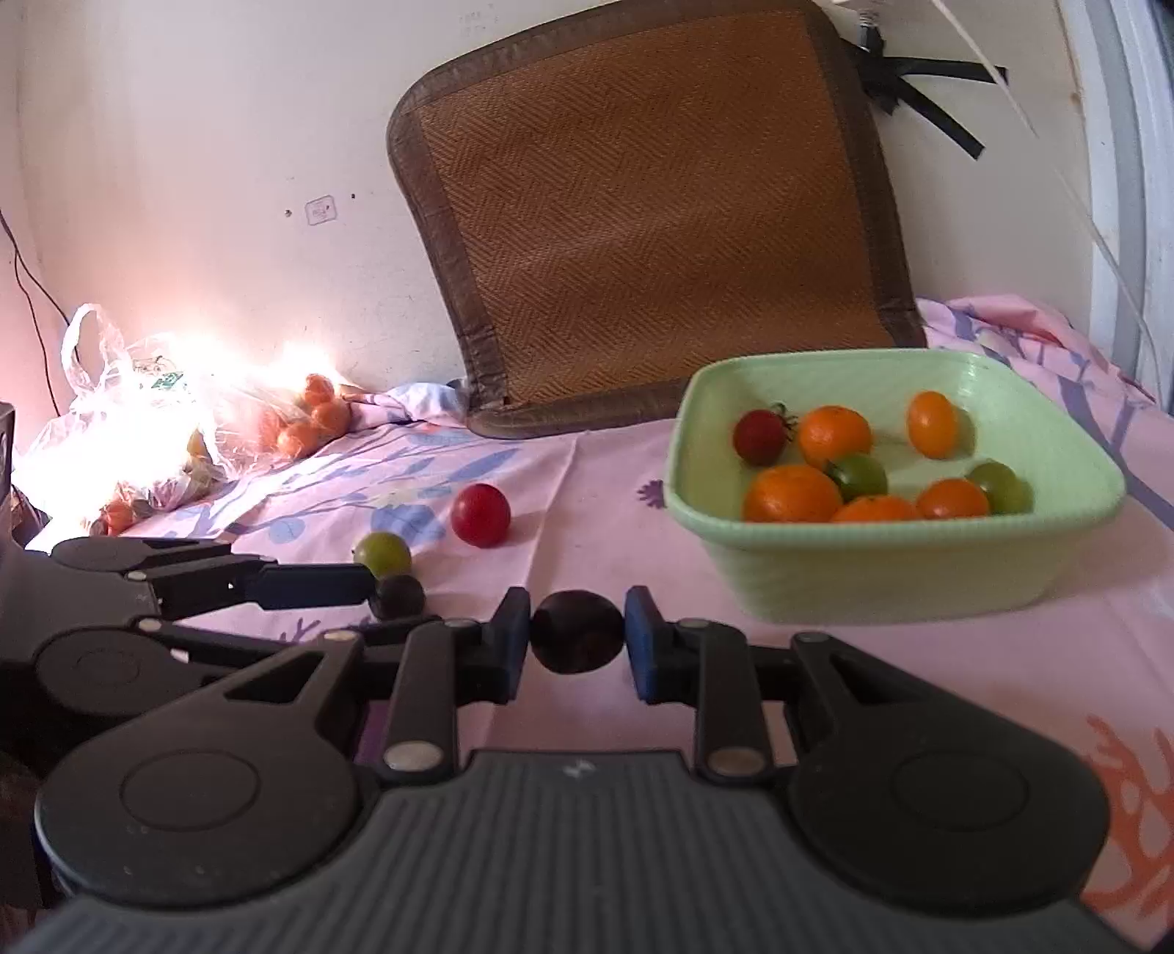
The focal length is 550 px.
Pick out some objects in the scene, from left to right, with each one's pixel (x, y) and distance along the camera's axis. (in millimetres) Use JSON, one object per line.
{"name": "red tomato", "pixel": [117, 514], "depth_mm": 377}
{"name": "red tomato", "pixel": [271, 423], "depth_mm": 452}
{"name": "red tomato", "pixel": [297, 440], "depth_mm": 446}
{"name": "red tomato", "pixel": [318, 390], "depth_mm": 484}
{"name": "red tomato", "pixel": [332, 417], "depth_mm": 481}
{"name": "green tomato", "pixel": [384, 554], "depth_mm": 238}
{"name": "red tomato", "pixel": [480, 516], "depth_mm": 255}
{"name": "brown woven chair", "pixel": [611, 204], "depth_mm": 387}
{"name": "red tomato", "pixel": [759, 437], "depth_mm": 266}
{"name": "orange cherry tomato", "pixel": [794, 493], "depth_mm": 189}
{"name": "orange cherry tomato", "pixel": [825, 434], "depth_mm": 240}
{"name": "green tomato", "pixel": [855, 475], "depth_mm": 200}
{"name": "orange cherry tomato", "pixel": [884, 508], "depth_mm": 162}
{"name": "light green plastic basket", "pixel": [891, 572], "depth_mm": 144}
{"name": "orange cherry tomato", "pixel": [932, 424], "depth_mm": 234}
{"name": "orange cherry tomato", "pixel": [956, 497], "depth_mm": 168}
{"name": "green tomato", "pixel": [1005, 492], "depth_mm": 168}

